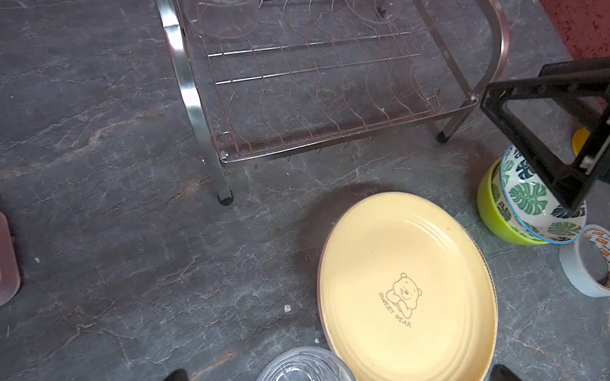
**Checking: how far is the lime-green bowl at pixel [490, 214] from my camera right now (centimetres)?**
The camera is 34.0 centimetres from the lime-green bowl at pixel [490, 214].

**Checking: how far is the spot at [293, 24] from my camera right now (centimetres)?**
The camera is 47.0 centimetres from the spot at [293, 24].

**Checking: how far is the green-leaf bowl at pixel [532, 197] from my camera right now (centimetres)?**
The camera is 36.6 centimetres from the green-leaf bowl at pixel [532, 197].

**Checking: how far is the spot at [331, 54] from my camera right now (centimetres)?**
The camera is 45.9 centimetres from the spot at [331, 54].

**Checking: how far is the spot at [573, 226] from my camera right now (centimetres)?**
The camera is 31.5 centimetres from the spot at [573, 226].

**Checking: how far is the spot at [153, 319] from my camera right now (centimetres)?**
The camera is 29.6 centimetres from the spot at [153, 319].

